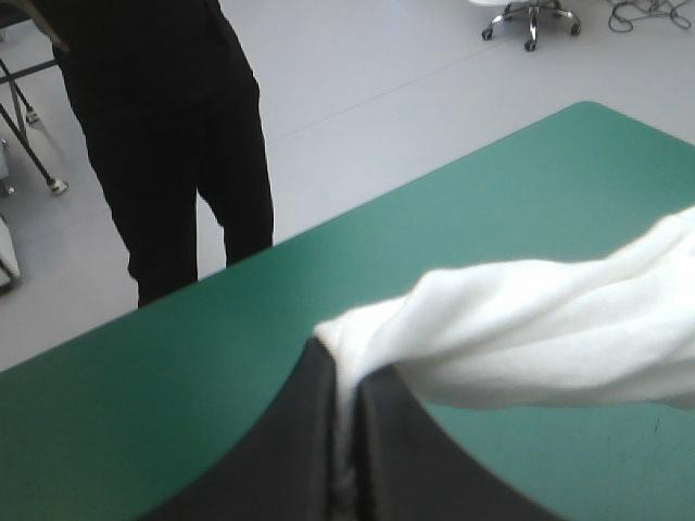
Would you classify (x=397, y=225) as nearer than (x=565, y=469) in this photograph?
No

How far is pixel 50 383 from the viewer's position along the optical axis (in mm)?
719

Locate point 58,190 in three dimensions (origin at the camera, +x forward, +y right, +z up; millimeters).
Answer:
(2742, -1441, 220)

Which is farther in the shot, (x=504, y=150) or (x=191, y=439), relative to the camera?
(x=504, y=150)

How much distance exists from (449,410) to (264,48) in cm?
323.4

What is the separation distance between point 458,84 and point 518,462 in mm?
2406

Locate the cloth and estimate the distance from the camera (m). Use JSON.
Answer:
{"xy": [521, 326], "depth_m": 0.125}

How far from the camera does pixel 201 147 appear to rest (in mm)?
1154

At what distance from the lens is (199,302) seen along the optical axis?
78.0 cm

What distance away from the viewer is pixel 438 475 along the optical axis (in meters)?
0.067

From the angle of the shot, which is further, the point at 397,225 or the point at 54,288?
the point at 54,288

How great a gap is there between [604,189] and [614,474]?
0.425 m

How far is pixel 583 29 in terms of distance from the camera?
2.892m

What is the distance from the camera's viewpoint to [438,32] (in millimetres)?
3187

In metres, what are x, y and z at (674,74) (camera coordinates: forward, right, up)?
(2.430, 1.485, 0.716)

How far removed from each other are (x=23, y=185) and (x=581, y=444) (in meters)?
3.053

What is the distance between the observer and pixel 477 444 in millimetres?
553

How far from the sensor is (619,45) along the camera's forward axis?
2.700 metres
